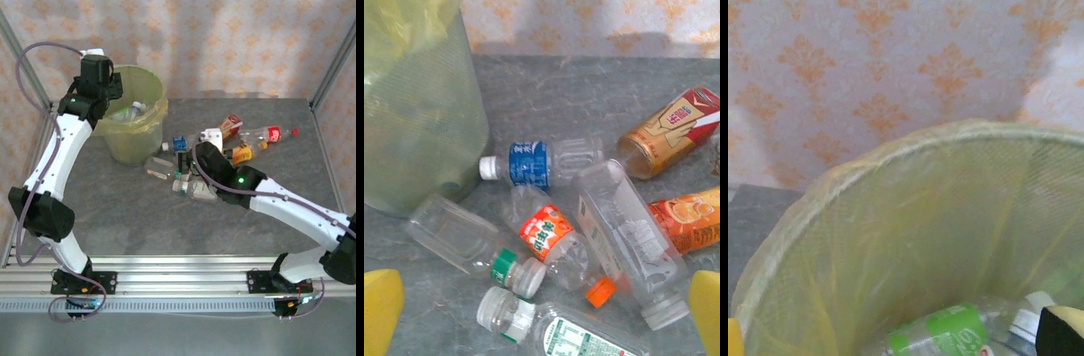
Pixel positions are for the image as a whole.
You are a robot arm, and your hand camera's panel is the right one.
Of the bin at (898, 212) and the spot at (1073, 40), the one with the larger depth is the spot at (1073, 40).
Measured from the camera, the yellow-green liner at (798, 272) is 19 cm away.
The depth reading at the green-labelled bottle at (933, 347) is 29 cm.
